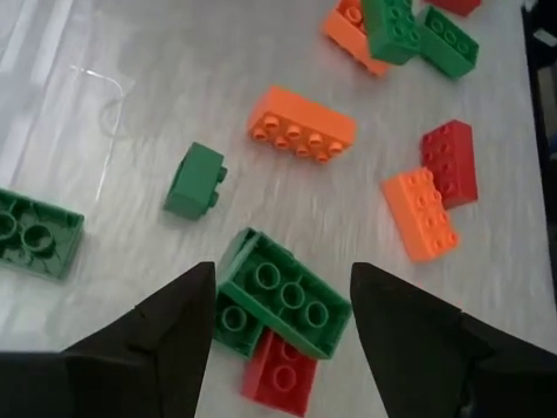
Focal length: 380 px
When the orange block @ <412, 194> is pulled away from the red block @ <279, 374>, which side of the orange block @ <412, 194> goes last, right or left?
Left.
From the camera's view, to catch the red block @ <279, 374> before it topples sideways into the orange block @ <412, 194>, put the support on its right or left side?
Right.
